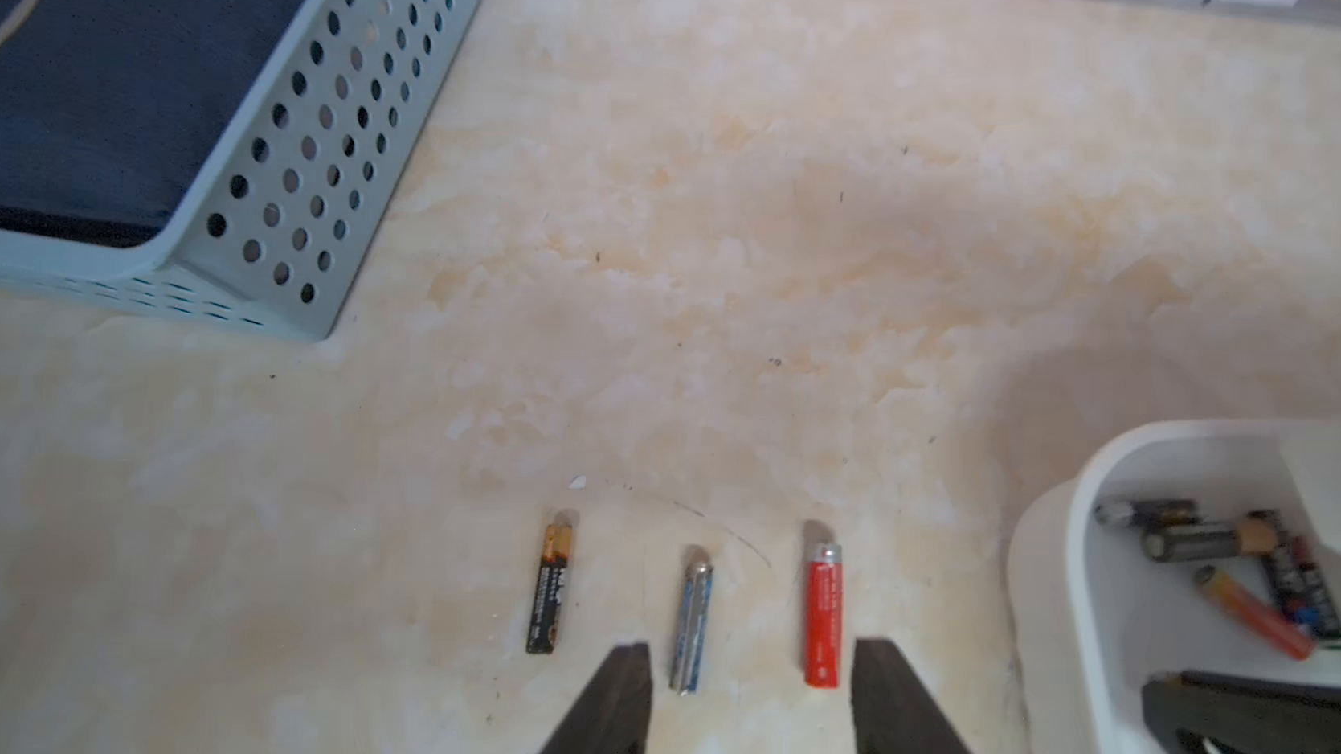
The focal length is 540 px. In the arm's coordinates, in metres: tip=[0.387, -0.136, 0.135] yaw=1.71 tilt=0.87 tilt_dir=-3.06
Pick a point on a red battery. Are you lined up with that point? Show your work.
Red battery: at (823, 592)
Where the gripper would land if lowered vertically: (721, 633)
Offset right in the image ≈ 0.038 m
Offset up in the image ≈ 0.014 m
Image right, in the arm's axes = (cos(yaw), sin(yaw)) = (cos(1.71), sin(1.71)) = (-0.139, 0.990)
Image up, in the arm's axes = (-sin(yaw), cos(yaw)) = (-0.990, -0.139)
Move = offset right × image right + offset up × image up = 0.038 × (-0.139, 0.990) + 0.014 × (-0.990, -0.139) = (-0.019, 0.036) m
Goal = tip + move = (0.387, -0.136) + (-0.019, 0.036) = (0.368, -0.100) m
Distance to move = √((-0.019)² + 0.036²) = 0.041 m
Lined up (within 0.02 m)? 0.041 ≥ 0.02, so no
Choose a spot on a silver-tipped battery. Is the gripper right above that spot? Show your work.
Silver-tipped battery: at (700, 575)
Where the gripper would land if lowered vertically: (721, 633)
Offset right in the image ≈ -0.009 m
Offset up in the image ≈ 0.019 m
Image right, in the arm's axes = (cos(yaw), sin(yaw)) = (cos(1.71), sin(1.71)) = (-0.139, 0.990)
Image up, in the arm's axes = (-sin(yaw), cos(yaw)) = (-0.990, -0.139)
Move = offset right × image right + offset up × image up = -0.009 × (-0.139, 0.990) + 0.019 × (-0.990, -0.139) = (-0.018, -0.012) m
Goal = tip + move = (0.387, -0.136) + (-0.018, -0.012) = (0.369, -0.148) m
Distance to move = √((-0.018)² + (-0.012)²) = 0.022 m
Lined up (within 0.02 m)? 0.022 ≥ 0.02, so no
